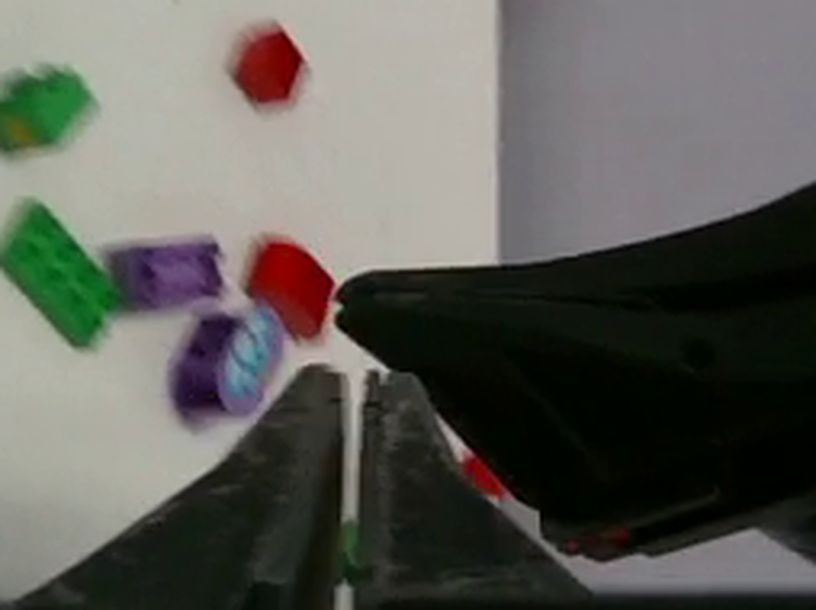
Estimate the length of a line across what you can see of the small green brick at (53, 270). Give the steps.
Physical span ≈ 6.0 cm
Endpoints: (12, 226), (104, 325)
Span in pixels = sqrt((104 - 12)^2 + (325 - 226)^2) = 135 px
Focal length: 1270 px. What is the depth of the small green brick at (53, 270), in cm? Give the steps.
Distance = focal length * physical span / span in pixels = 1270 * 6.0 / 135 = 56.4 cm
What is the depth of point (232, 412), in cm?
61.7
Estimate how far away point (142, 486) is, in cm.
58.5
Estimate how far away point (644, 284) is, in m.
0.293
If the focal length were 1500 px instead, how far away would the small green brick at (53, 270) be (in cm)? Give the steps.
Distance = focal length * physical span / span in pixels = 1500 * 6.0 / 135 = 66.7 cm
